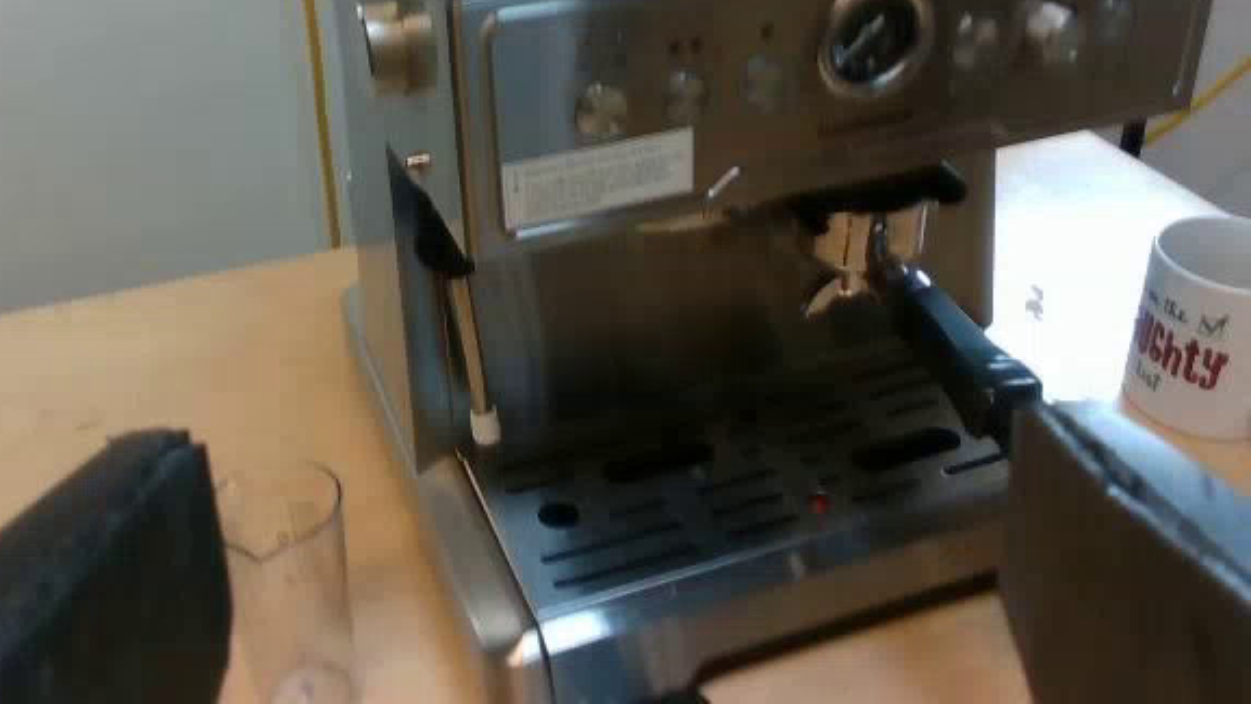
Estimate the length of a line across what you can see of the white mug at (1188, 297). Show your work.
Actual size ≈ 11.2 cm
Endpoints: (1188, 219), (1188, 429)
Apparent size = 429 - 219 = 210 px
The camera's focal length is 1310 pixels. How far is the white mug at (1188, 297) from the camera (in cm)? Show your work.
Distance = focal length · actual size / apparent size = 1310 · 11.2 / 210 = 69.9 cm
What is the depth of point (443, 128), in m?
0.438
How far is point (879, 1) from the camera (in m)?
0.445
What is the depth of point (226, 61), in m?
1.265
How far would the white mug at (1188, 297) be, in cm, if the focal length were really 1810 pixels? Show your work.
Distance = focal length · actual size / apparent size = 1810 · 11.2 / 210 = 96.5 cm
